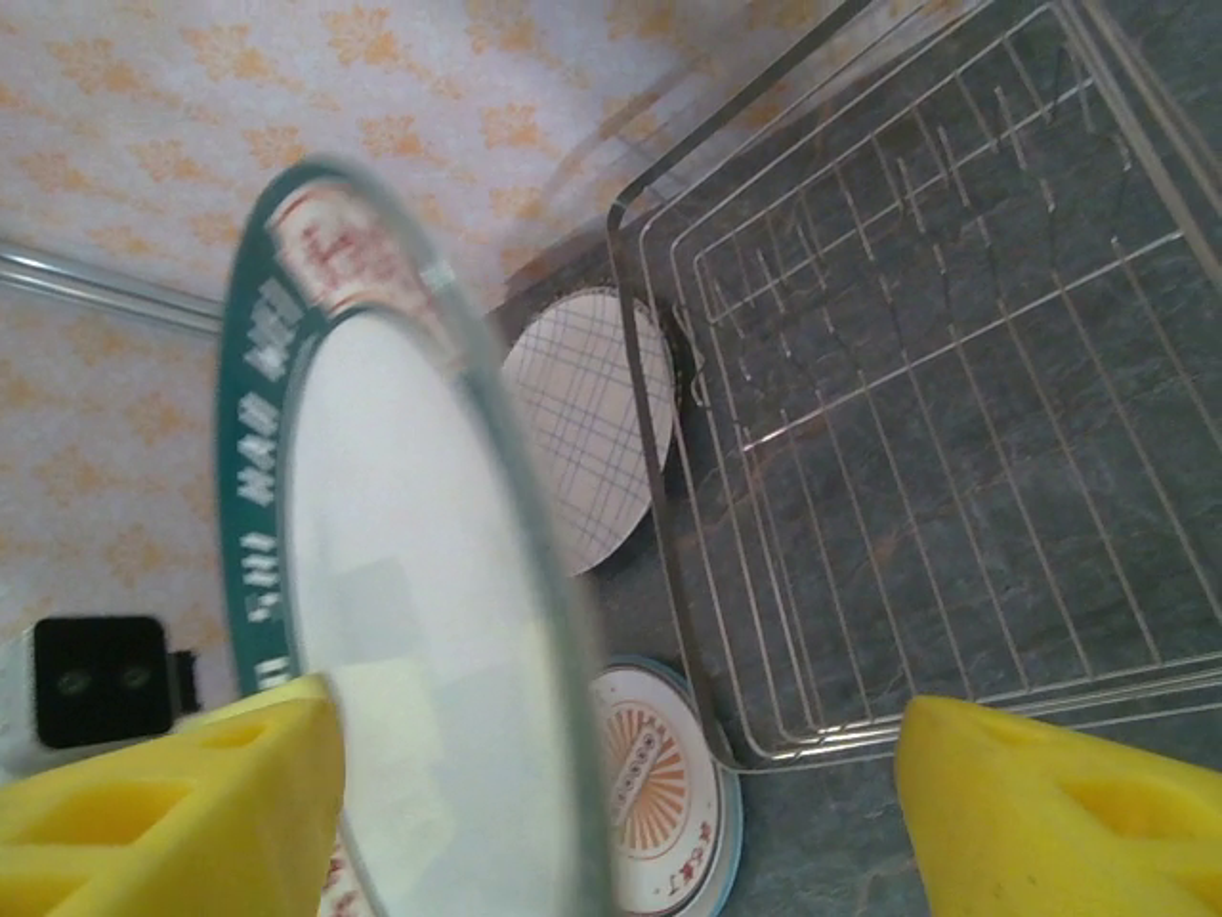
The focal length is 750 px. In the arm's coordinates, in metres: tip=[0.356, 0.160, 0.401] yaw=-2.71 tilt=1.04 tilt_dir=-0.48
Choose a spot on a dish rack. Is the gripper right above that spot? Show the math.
Dish rack: pixel (940, 482)
Going straight down, the gripper lands at: (1211, 691)
Offset right in the image ≈ -0.111 m
Offset up in the image ≈ 0.122 m
Image right, in the arm's axes = (cos(yaw), sin(yaw)) = (cos(-2.71), sin(-2.71)) = (-0.908, -0.418)
Image up, in the arm's axes = (-sin(yaw), cos(yaw)) = (0.418, -0.908)
Move = offset right * image right + offset up * image up = -0.111 * (-0.908, -0.418) + 0.122 * (0.418, -0.908) = (0.152, -0.064) m
Goal = tip + move = (0.356, 0.160) + (0.152, -0.064) = (0.508, 0.096) m
Distance to move = sqrt(0.152^2 + (-0.064)^2) = 0.165 m
Lined up (within 0.02 m)? 0.165 >= 0.02, so no
